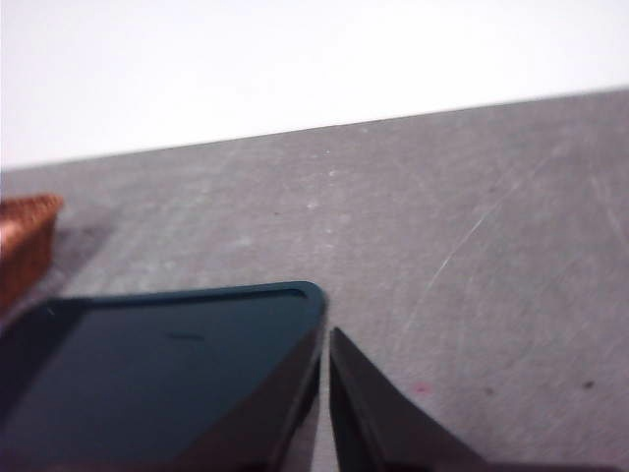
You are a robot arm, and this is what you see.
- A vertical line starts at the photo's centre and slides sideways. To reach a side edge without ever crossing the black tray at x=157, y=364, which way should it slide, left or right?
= right
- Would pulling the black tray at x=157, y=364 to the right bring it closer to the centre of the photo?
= yes
